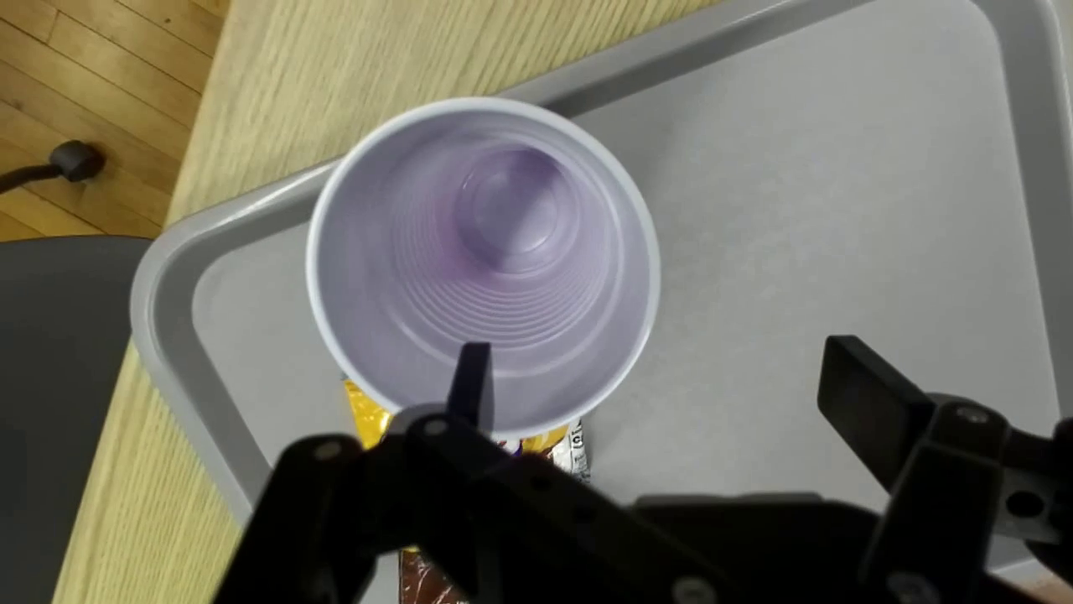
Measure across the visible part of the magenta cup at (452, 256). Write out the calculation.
Actual size: about 9.2 cm
Opposite edges: (311, 223), (657, 304)
Size in the image = sqrt((657 - 311)^2 + (304 - 223)^2) = 355 px
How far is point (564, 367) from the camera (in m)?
0.190
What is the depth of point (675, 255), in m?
0.277
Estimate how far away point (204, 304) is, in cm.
29.1
